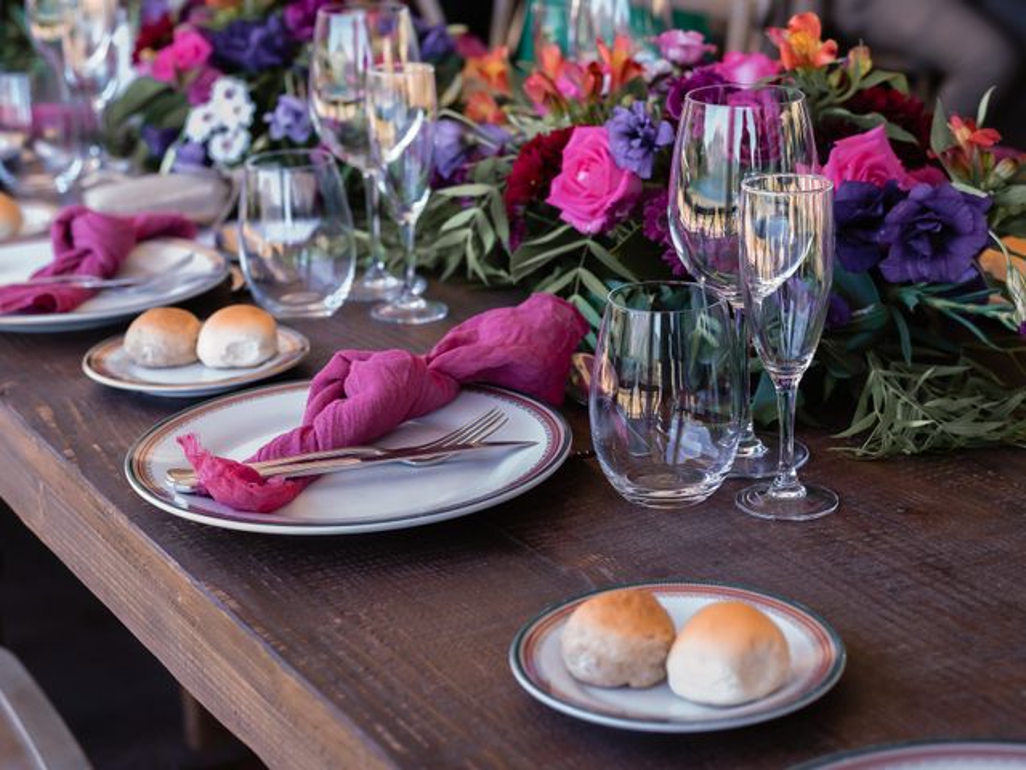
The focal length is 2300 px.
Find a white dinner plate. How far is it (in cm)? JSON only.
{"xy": [363, 485], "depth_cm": 136.9}
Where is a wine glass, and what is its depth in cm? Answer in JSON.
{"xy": [714, 194], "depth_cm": 135.2}
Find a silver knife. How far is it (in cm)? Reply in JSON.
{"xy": [371, 461], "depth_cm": 137.2}
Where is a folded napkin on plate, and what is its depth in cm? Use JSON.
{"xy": [406, 390], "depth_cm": 142.1}
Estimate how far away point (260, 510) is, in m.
1.323
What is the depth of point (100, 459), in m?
1.458
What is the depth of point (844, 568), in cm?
126.8
